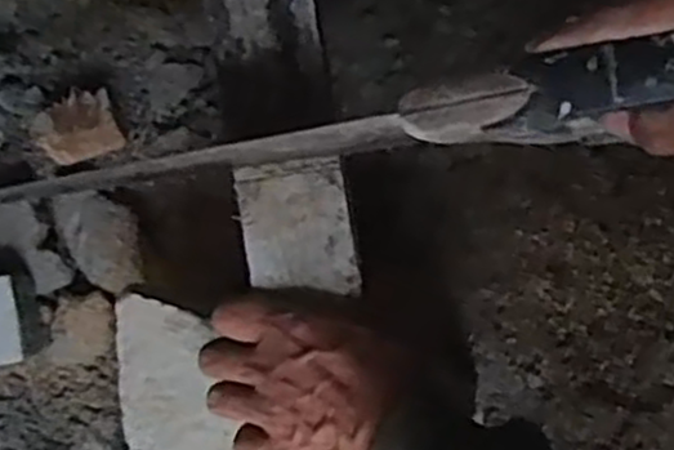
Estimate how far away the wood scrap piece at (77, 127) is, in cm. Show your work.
Edge pixels: (32, 142), (113, 111)
Real span ~ 5.9 cm
Apparent span = sqrt((113 - 32)**2 + (142 - 111)**2) = 87 px
Focal length ~ 960 px
Depth = focal length * real span / apparent span = 960 * 5.9 / 87 = 65.1 cm
